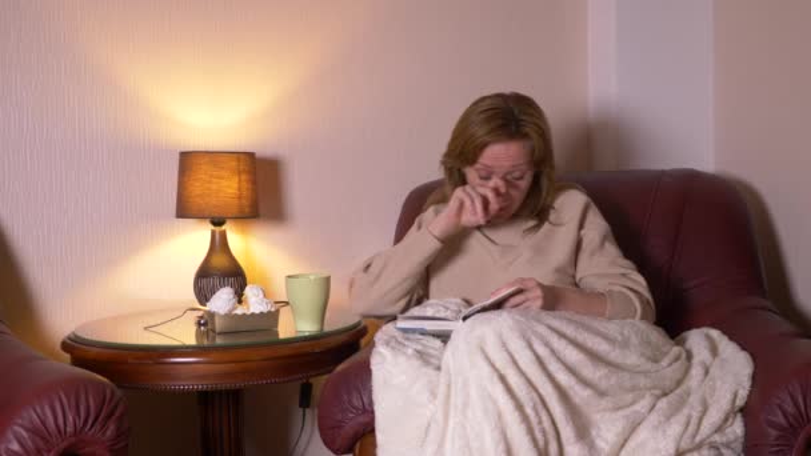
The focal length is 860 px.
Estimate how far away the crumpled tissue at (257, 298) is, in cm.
188.5
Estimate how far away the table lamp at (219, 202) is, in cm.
203.9
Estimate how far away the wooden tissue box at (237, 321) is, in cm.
185.4
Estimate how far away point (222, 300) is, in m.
1.835
